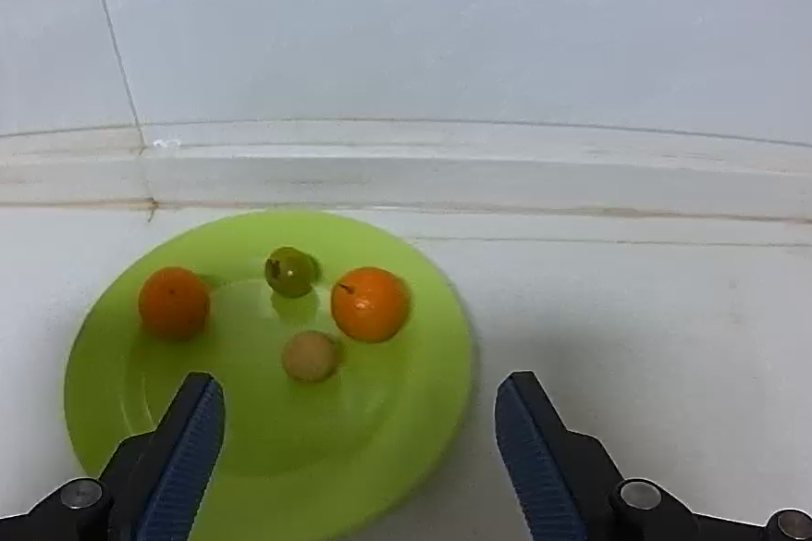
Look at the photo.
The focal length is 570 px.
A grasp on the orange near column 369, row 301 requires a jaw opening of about 4.0cm.
